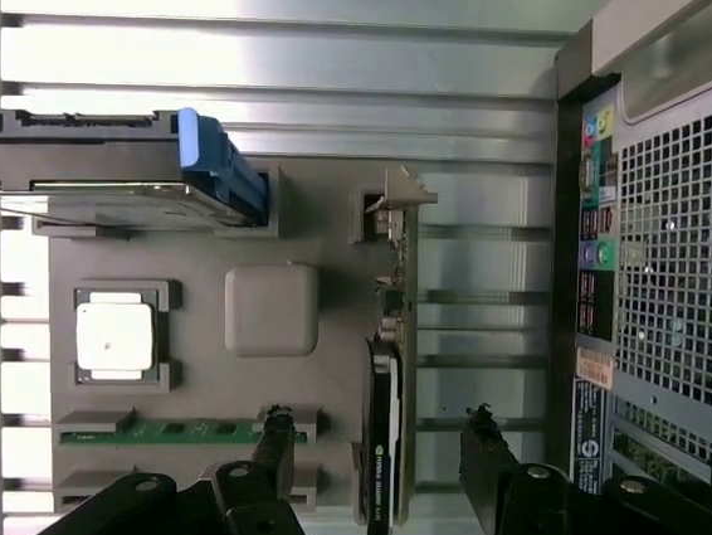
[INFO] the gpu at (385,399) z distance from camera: 22.1 cm
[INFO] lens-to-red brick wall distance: Can't see any red brick wall
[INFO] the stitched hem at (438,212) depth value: No stitched hem visible
